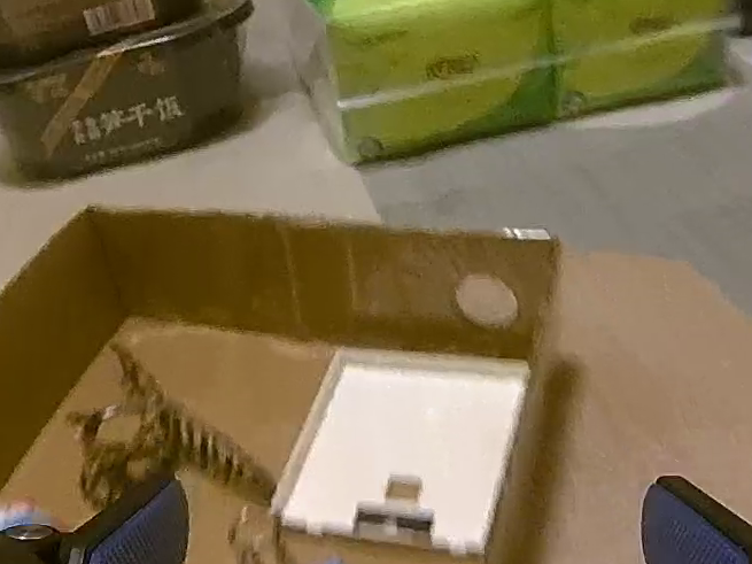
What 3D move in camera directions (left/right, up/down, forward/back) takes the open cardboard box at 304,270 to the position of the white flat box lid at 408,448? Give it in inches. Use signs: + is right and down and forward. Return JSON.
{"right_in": 1.7, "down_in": 2.6, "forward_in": -1.4}
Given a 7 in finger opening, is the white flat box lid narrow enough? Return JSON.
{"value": true}
